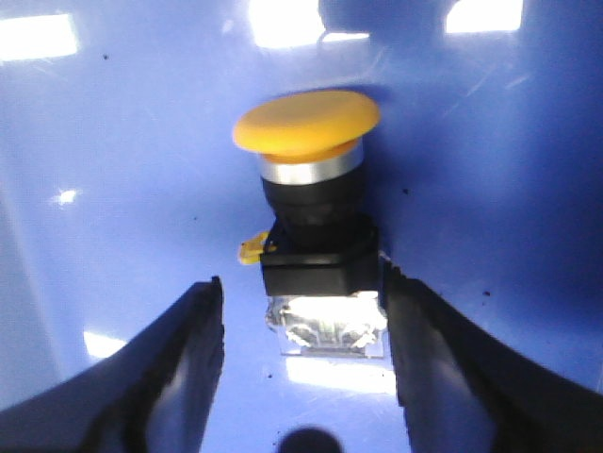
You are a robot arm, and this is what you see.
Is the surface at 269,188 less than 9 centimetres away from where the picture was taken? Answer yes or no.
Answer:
no
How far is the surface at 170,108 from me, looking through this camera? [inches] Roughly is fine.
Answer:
6 inches
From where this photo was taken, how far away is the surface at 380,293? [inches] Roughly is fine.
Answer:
5 inches
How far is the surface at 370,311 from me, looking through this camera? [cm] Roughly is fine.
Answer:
13 centimetres
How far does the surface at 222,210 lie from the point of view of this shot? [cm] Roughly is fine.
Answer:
16 centimetres
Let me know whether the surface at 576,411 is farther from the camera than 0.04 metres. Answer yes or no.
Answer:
yes
